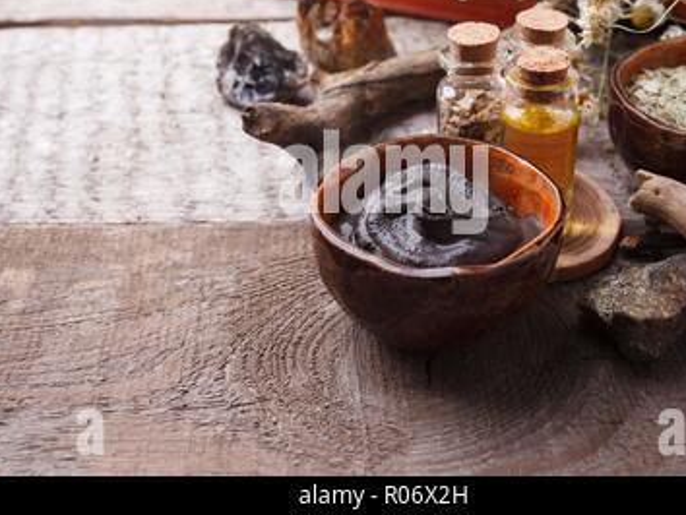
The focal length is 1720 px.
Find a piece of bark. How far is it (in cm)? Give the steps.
Position in the image: (349, 103)
Edge pixels: (250, 134), (442, 72)
Apparent size = √((442 - 250)² + (134 - 72)²) = 202 px
True size ≈ 10.8 cm
Depth = focal length × true size / apparent size = 1720 × 10.8 / 202 = 92.0 cm
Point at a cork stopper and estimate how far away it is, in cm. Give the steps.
Position in the image: (543, 26)
Edge pixels: (518, 22), (566, 30)
Apparent size = √((566 - 518)² + (30 - 22)²) = 49 px
True size ≈ 2.3 cm
Depth = focal length × true size / apparent size = 1720 × 2.3 / 49 = 80.7 cm
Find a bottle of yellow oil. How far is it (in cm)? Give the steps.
Position in the image: (543, 115)
Edge pixels: (533, 47), (568, 208)
Apparent size = √((568 - 533)² + (208 - 47)²) = 165 px
True size ≈ 7.7 cm
Depth = focal length × true size / apparent size = 1720 × 7.7 / 165 = 80.3 cm
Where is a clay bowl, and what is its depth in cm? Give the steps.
Position in the image: (440, 287)
Edge pixels: (328, 287), (562, 225)
Apparent size = √((562 - 328)² + (287 - 225)²) = 242 px
True size ≈ 10.2 cm
Depth = focal length × true size / apparent size = 1720 × 10.2 / 242 = 72.5 cm
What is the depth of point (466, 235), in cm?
74.1
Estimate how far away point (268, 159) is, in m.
0.917
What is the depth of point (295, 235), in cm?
84.9
